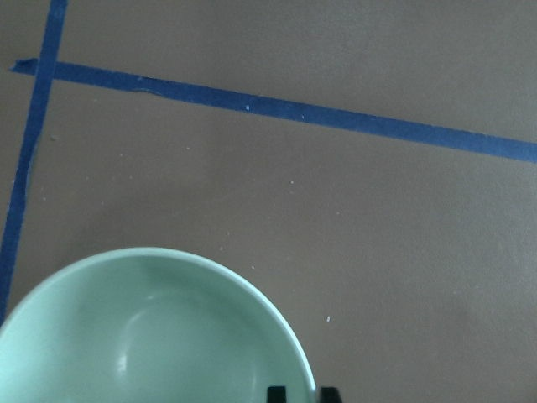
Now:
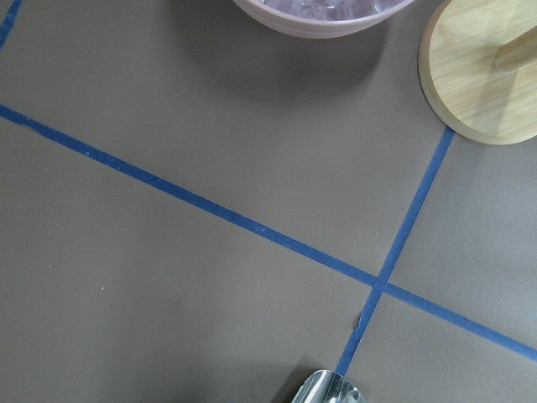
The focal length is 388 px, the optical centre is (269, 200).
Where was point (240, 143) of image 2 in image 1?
[486, 25]
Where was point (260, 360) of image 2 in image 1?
out of view
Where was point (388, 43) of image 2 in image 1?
out of view
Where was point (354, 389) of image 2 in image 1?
out of view
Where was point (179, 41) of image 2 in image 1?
out of view
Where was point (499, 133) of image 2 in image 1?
out of view
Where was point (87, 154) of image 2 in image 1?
[247, 108]
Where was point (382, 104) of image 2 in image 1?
out of view
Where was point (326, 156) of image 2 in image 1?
out of view
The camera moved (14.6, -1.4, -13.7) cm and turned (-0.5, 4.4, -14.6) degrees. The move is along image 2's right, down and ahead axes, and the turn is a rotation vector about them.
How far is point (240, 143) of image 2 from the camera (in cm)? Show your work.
Match in image 1: (486, 25)
Lens distortion: small
Without the rotation = (486, 25) rotated by (0.5, -4.4, 14.6) degrees = (485, 83)
Parallax in x = 485 − 240 = 245 px
Pixels from centre = 485 − 269 = 216 px
Depth = (focal length × move right − pixels from centre × move ahead) ÷ parallax = (388 × 14.6 − 216 × (-13.7)) ÷ 245 = (5664.8 − (-2959.2)) ÷ 245 = 8624 ÷ 245 = 35.2 cm
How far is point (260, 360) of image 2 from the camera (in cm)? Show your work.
Match in image 1: out of view, so can't triangulate
Depth by eye ≈ 34.9 cm
